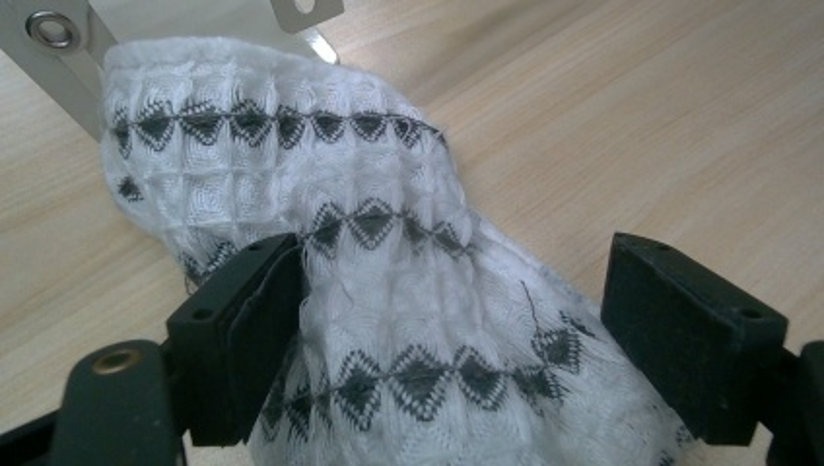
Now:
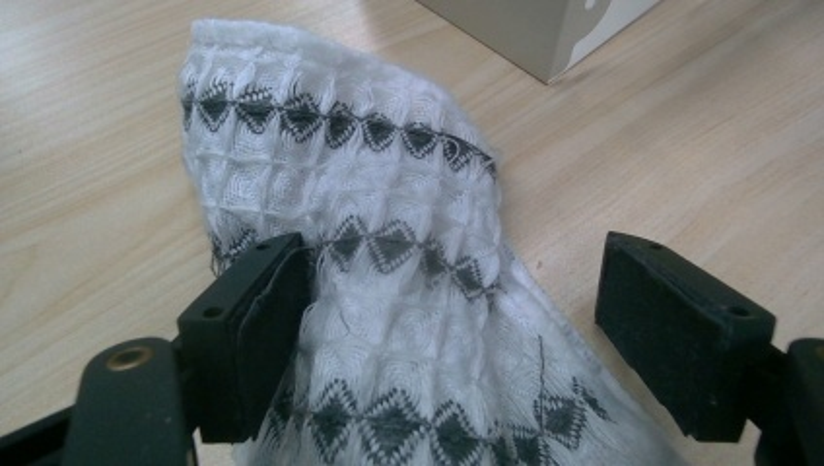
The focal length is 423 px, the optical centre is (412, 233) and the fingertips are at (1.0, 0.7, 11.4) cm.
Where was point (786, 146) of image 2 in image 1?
[738, 140]
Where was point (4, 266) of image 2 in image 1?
out of view
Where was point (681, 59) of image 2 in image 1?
[639, 58]
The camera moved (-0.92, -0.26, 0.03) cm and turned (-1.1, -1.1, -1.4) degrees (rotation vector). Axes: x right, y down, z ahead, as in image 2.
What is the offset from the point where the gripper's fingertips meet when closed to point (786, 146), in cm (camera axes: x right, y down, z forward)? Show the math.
In image 1: (738, 140)
Lens distortion: small
Corrected for the turn = (738, 140) rotated by (1.1, 1.1, 1.4) degrees = (755, 138)
Shift in x = 755 - 786 = -31 px
Pixels from centre = 755 - 412 = 343 px
Depth = (focal length * move right - pixels from centre * move ahead) / shift = (423 * (-0.92) - 343 * 0.03) / (-31) = (-389.16 - 10.29) / (-31) = -399.45 / (-31) = 12.9 cm
Right of the camera = (x - centre x) * depth / focal length = (786 - 412) * 12.9 / 423 = 11.4 cm
Down from the camera = (y - centre y) * depth / focal length = (146 - 233) * 12.9 / 423 = -2.7 cm
From the fingertips = (right, down, depth) - fingertips = (11.4, -2.7, 12.9) - (1.0, 0.7, 11.4) = (10.4, -3.4, 1.5) cm
Between the fingers? no
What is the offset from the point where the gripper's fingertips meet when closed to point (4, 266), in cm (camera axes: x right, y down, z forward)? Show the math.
In image 1: out of view, so can't triangulate
Estimated depth: about 12.9 cm
Right of the camera = (x - centre x) * depth / focal length = (4 - 412) * 12.9 / 423 = -12.4 cm
Down from the camera = (y - centre y) * depth / focal length = (266 - 233) * 12.9 / 423 = 1.0 cm
From the fingertips = (right, down, depth) - fingertips = (-12.4, 1.0, 12.9) - (1.0, 0.7, 11.4) = (-13.4, 0.3, 1.5) cm
Between the fingers? no
